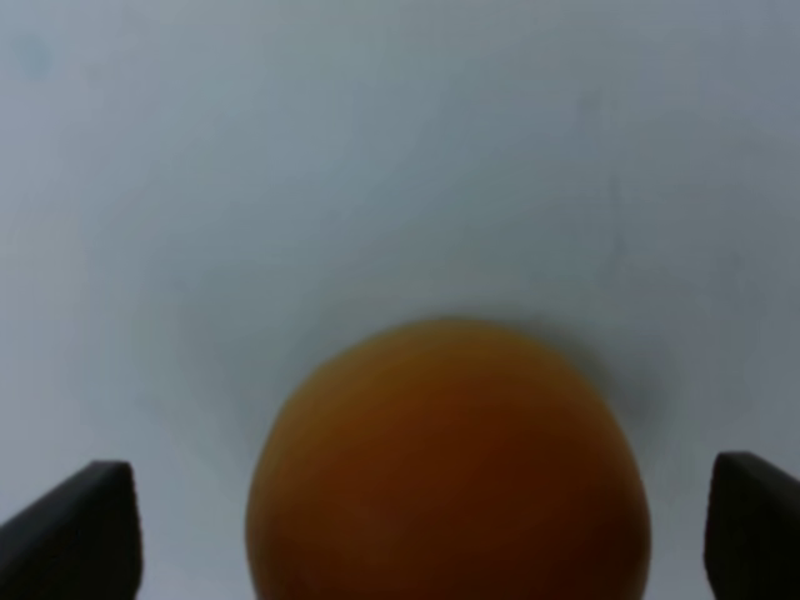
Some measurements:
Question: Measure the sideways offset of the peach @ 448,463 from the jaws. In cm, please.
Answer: 0.5 cm to the right

